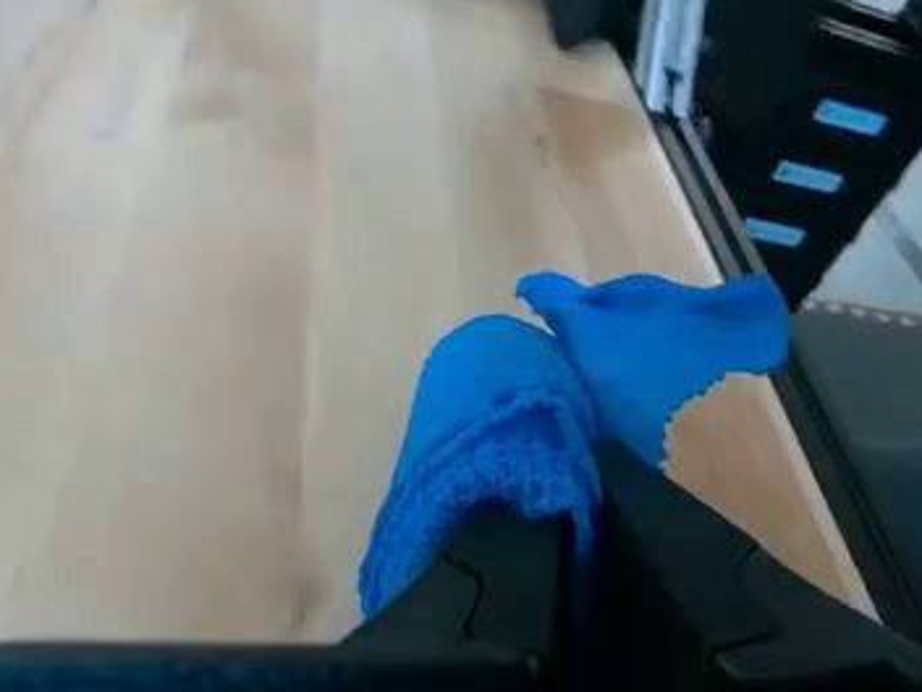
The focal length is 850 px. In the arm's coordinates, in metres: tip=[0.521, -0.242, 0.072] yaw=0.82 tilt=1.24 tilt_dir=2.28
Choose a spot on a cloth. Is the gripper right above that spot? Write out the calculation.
Cloth: at (527, 431)
Going straight down, the gripper lands at: (558, 480)
Offset right in the image ≈ -0.010 m
Offset up in the image ≈ -0.008 m, ignoring height (the point only appears above the landing spot because of the viewpoint)
Image right, in the arm's axes = (cos(yaw), sin(yaw)) = (cos(0.82), sin(0.82)) = (0.682, 0.731)
Image up, in the arm's axes = (-sin(yaw), cos(yaw)) = (-0.731, 0.682)
Move = offset right * image right + offset up * image up = -0.010 * (0.682, 0.731) + (-0.008) * (-0.731, 0.682) = (-0.001, -0.013) m
Target = tip + move = (0.521, -0.242) + (-0.001, -0.013) = (0.520, -0.255) m
Distance to move = sqrt((-0.001)^2 + (-0.013)^2) = 0.013 m
Lined up (within 0.02 m)? 0.013 < 0.02, so yes
